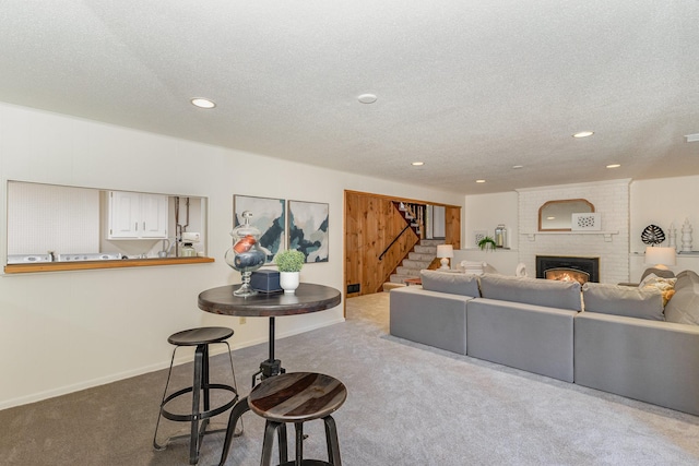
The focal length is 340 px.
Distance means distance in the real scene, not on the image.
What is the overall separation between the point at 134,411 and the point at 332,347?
196 cm

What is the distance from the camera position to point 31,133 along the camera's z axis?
260 cm

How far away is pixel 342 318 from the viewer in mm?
5082

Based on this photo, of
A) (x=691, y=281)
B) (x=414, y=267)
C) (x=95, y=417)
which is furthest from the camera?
(x=414, y=267)

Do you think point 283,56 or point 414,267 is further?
point 414,267

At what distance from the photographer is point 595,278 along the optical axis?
6156 mm

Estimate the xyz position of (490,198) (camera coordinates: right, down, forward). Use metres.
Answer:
(3.22, -0.80, 7.74)

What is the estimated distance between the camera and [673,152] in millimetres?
3807

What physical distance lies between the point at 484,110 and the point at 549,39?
95 cm

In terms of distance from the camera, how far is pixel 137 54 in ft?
5.85

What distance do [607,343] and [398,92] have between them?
266 centimetres

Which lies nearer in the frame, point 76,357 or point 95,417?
point 95,417

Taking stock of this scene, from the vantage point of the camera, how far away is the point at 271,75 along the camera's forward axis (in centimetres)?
202

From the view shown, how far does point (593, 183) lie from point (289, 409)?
6958 mm

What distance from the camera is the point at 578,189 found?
638 cm

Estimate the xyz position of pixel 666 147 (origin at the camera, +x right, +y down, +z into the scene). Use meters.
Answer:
(3.38, -0.91, 3.63)

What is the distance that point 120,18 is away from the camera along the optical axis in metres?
1.49

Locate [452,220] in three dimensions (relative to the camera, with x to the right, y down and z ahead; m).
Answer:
(2.47, -0.29, 8.15)

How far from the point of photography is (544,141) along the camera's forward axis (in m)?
3.41

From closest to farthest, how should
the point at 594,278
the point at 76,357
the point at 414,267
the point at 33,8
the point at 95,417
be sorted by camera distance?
1. the point at 33,8
2. the point at 95,417
3. the point at 76,357
4. the point at 594,278
5. the point at 414,267

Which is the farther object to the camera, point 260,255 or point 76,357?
point 76,357

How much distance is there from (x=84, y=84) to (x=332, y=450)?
8.39 feet

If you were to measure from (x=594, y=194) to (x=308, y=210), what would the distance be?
533cm
